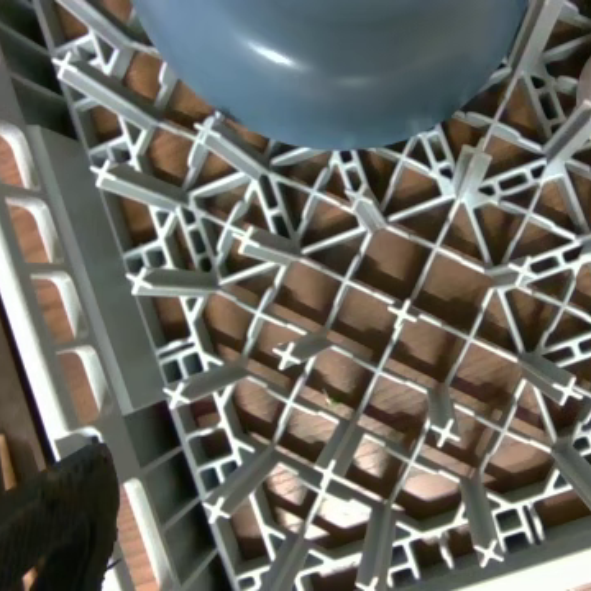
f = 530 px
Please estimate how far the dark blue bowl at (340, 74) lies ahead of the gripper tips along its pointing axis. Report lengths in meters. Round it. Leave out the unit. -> 0.17
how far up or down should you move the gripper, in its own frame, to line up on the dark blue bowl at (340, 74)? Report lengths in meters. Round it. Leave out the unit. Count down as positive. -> -0.06
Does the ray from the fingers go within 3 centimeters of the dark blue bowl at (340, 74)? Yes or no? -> No
